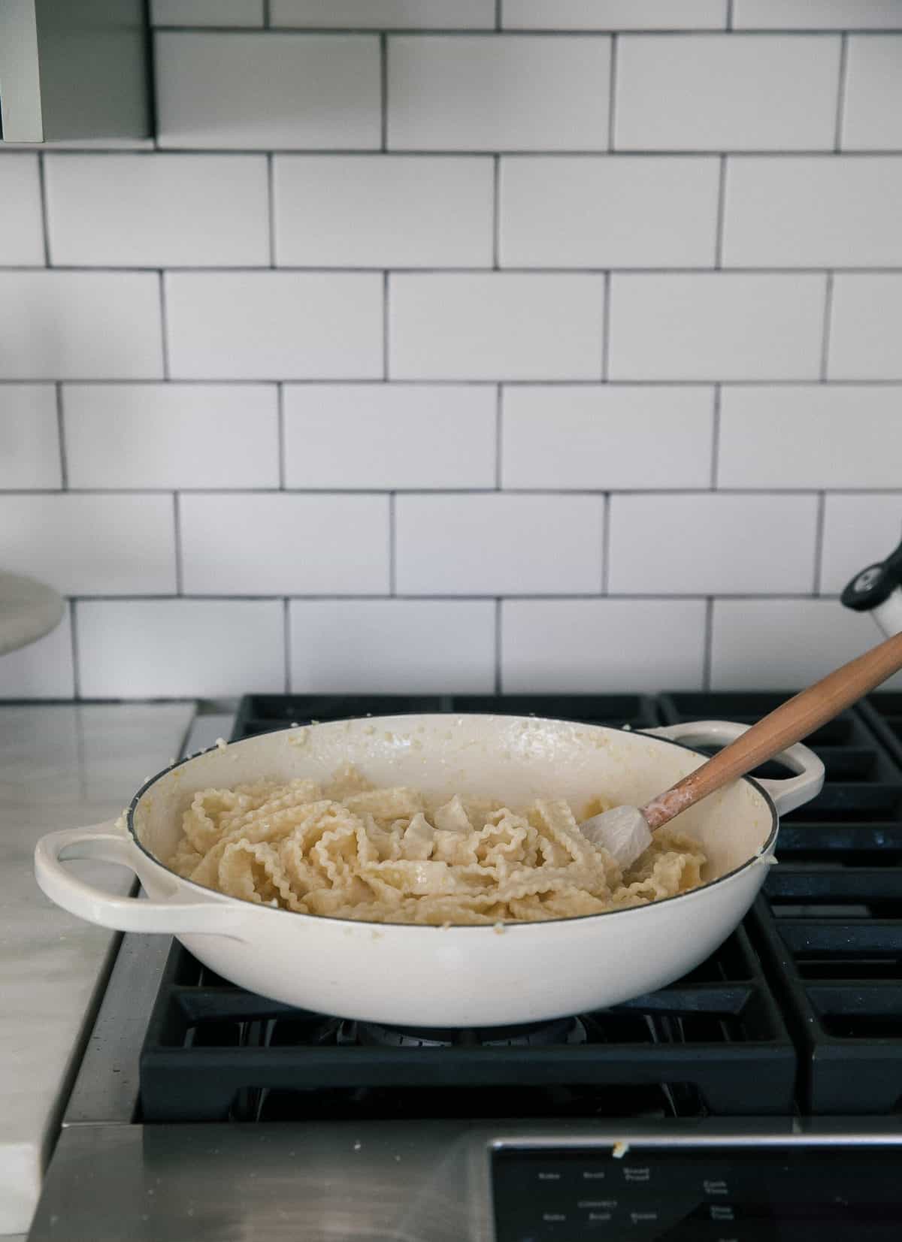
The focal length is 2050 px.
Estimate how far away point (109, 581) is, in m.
1.431
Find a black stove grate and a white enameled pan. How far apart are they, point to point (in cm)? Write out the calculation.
Black stove grate: pixel (479, 1068), depth: about 93.5 cm
White enameled pan: pixel (458, 952), depth: about 89.7 cm
Gap in the image plane: about 6.0 cm
Depth gap = 93.5 - 89.7 = 3.8 cm
Distance = sqrt(gap in the image plane^2 + depth gap^2) = sqrt(6.0^2 + 3.8^2) = 7.1 cm
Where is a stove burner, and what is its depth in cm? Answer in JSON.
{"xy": [465, 1038], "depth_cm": 100.8}
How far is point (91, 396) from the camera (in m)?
1.388
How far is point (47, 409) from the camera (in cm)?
139.0
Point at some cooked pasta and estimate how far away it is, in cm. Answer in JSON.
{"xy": [415, 856], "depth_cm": 103.2}
